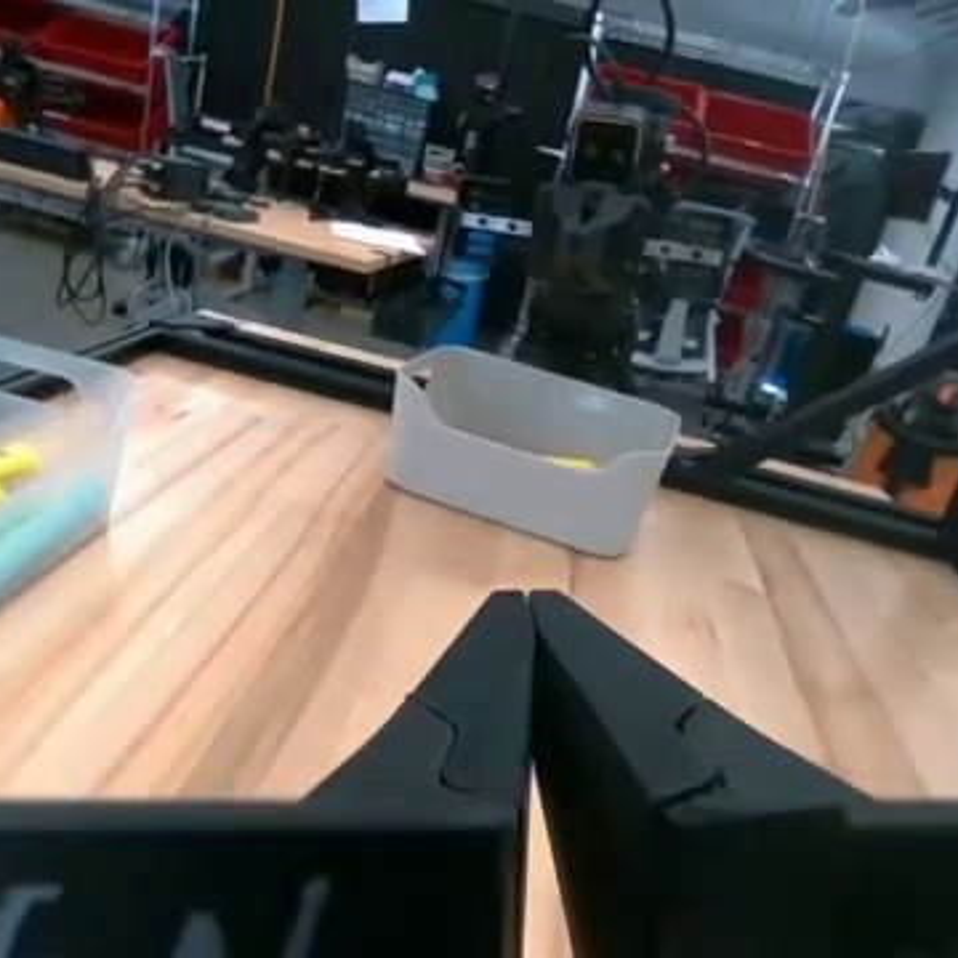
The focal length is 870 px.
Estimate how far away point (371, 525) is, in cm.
55.5
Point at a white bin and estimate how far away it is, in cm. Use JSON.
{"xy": [504, 416], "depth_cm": 68.2}
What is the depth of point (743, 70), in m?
3.783
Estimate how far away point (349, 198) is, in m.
2.644
